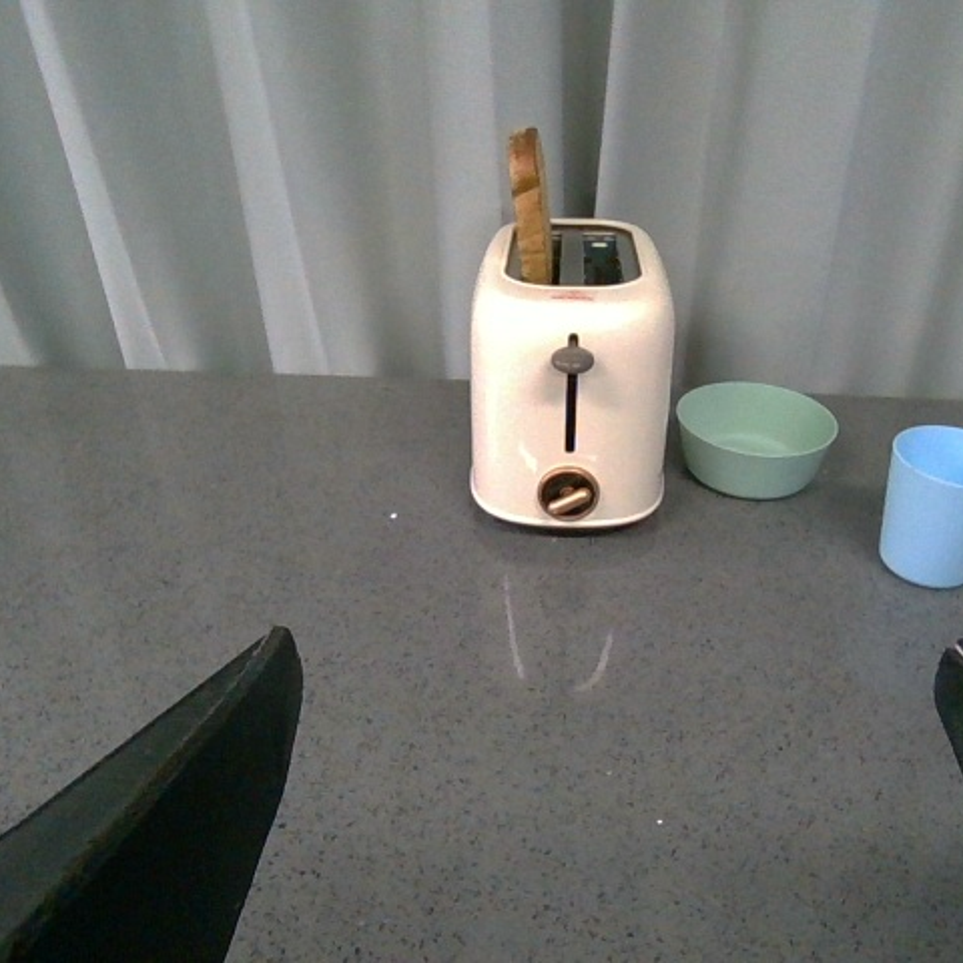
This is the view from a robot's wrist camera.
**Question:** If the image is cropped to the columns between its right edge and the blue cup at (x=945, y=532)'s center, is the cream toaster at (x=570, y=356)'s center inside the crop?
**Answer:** No.

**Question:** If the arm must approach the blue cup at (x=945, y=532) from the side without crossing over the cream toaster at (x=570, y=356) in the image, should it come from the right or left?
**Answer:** Right.

